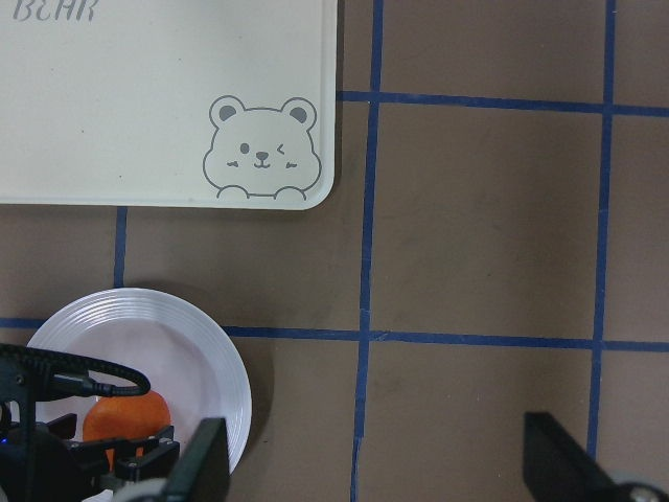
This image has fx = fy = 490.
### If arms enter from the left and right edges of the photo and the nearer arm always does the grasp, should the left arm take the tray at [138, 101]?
Yes

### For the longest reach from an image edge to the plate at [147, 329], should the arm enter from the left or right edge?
Right

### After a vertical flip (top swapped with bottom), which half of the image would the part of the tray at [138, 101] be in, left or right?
Left

